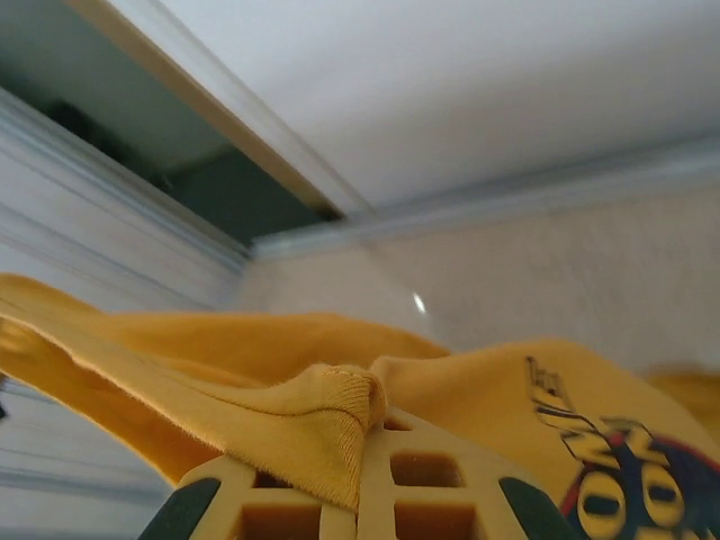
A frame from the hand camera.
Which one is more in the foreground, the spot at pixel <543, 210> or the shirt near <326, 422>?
Going with the shirt near <326, 422>.
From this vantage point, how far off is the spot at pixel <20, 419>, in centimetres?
I'd say 63.6 centimetres.
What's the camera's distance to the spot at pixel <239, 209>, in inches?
I'd estimate 106.7 inches.
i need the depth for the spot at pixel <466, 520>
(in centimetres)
The depth is 6.0 centimetres.
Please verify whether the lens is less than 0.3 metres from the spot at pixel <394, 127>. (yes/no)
No
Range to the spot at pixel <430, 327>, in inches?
22.3 inches, roughly.
